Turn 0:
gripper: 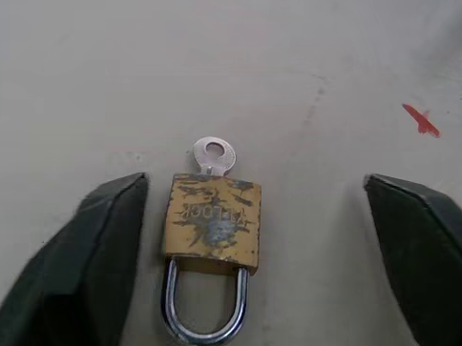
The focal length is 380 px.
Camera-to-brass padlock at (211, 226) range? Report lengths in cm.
9.0 cm
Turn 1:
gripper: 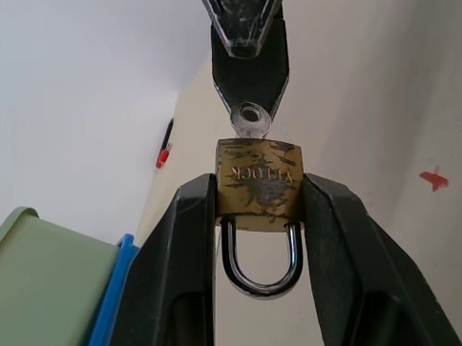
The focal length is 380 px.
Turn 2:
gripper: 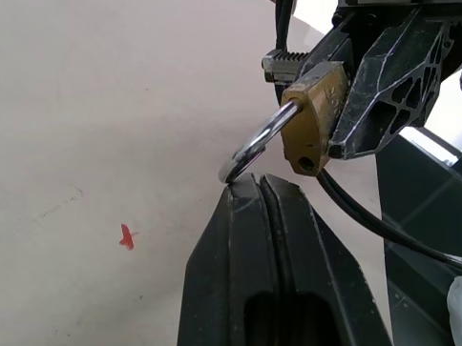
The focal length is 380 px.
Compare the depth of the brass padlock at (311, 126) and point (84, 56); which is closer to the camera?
The brass padlock at (311, 126)
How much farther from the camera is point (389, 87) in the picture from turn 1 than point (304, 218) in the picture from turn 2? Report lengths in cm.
14.2 cm
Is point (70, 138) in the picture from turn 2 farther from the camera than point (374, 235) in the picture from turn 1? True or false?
True
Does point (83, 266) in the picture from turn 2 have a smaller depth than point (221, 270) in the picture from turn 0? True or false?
False
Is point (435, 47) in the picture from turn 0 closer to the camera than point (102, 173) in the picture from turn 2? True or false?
True
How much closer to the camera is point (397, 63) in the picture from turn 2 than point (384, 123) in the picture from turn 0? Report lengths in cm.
2.1 cm
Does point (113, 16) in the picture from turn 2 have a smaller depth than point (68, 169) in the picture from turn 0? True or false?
False
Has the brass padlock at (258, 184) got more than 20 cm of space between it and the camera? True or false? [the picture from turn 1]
False
